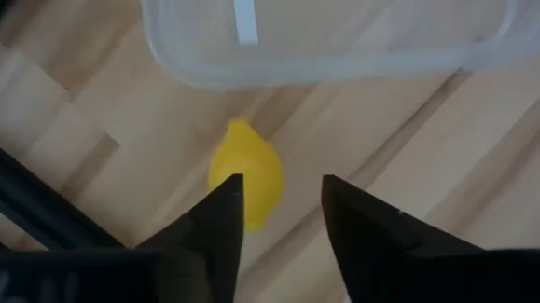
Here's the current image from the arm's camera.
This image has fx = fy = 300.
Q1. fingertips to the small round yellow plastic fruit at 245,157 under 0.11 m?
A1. Yes.

